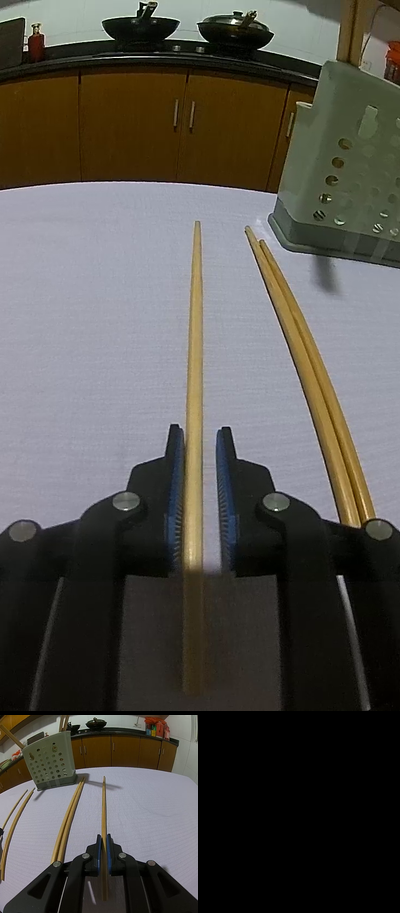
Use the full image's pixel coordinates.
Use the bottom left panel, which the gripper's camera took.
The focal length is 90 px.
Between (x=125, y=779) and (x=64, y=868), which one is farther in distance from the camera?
(x=125, y=779)

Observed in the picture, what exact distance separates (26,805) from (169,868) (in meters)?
0.342

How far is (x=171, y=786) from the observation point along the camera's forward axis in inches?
8.53

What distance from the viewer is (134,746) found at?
3.270ft

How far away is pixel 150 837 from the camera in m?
0.127

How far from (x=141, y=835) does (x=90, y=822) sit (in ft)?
0.277

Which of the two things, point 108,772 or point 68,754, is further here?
point 108,772

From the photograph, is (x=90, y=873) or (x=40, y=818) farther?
(x=40, y=818)

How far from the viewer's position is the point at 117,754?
1.102m

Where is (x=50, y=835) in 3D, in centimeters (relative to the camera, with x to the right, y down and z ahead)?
(-8.3, 3.6, 14.2)

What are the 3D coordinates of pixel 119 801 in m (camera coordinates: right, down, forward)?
(0.041, -0.025, 0.183)

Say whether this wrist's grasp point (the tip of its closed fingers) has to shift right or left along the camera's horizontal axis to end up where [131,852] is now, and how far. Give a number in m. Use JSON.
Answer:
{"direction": "right", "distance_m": 0.037}

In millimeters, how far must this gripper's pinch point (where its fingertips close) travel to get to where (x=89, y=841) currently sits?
23

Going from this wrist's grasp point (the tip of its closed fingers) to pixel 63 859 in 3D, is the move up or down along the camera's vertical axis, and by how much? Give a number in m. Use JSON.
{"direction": "down", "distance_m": 0.029}

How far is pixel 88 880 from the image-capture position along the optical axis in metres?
0.096

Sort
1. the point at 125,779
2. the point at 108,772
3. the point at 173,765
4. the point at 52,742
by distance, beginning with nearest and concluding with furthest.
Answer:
the point at 52,742, the point at 125,779, the point at 108,772, the point at 173,765

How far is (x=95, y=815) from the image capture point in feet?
0.538

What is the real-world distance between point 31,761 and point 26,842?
0.648 feet

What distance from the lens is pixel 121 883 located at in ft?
0.294

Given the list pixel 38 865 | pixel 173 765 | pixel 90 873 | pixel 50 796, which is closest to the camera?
pixel 90 873

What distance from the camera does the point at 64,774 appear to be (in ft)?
0.713

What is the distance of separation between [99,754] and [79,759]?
28.8cm

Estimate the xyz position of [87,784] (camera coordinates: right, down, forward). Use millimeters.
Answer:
(-30, -76, 233)

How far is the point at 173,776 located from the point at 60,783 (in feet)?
1.334

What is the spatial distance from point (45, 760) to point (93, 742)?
1118mm

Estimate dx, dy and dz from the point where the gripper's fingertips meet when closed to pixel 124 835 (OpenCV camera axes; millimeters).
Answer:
(29, -4, 5)

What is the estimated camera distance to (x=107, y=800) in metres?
0.188
